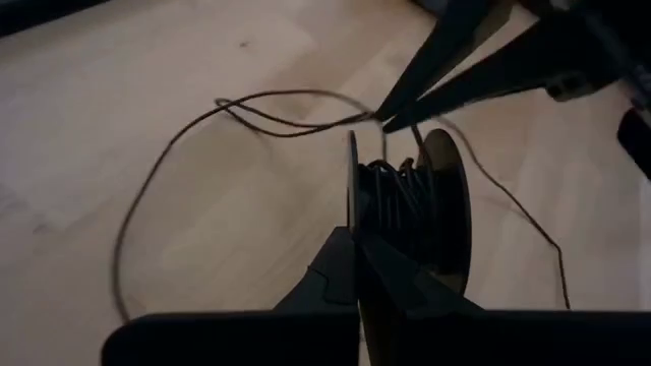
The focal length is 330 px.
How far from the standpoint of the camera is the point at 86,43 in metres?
0.223

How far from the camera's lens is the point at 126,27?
0.240 meters

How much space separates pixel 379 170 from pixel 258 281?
0.100m

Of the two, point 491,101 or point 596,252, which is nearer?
point 596,252

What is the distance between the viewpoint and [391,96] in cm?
15.0

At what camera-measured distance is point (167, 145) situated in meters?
0.205

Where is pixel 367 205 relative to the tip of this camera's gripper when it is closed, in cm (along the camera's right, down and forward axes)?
(0.4, -1.2, 0.9)

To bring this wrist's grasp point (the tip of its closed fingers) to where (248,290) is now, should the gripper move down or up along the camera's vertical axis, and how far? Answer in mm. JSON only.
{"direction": "down", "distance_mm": 38}

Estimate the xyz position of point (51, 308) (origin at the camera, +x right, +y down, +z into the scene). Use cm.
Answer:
(-12.7, 5.6, 14.9)

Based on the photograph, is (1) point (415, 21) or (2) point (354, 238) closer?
(2) point (354, 238)

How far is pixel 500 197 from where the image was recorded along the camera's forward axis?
10.88 inches

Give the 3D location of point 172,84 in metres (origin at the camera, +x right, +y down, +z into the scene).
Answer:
(-0.108, -0.070, 0.228)

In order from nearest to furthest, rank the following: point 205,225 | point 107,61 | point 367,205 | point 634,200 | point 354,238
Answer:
point 354,238
point 367,205
point 205,225
point 107,61
point 634,200

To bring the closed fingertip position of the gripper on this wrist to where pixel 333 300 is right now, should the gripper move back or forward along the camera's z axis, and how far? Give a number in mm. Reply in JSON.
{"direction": "back", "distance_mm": 48}

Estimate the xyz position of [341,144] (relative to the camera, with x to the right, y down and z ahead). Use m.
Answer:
(0.010, -0.031, 0.249)

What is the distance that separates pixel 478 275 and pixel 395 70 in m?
0.196

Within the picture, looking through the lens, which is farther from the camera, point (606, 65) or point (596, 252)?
point (596, 252)

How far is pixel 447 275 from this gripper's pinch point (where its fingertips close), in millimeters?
35

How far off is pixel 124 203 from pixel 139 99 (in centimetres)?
7.6

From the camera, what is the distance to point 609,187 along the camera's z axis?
333 mm

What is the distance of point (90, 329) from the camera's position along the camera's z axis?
15.0cm

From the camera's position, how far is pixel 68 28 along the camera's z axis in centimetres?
22.4

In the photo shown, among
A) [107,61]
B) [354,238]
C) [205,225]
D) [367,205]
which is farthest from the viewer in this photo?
[107,61]

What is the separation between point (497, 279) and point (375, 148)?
13.0 cm

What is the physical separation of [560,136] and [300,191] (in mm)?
303

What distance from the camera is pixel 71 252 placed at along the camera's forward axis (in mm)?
162

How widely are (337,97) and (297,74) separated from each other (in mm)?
37
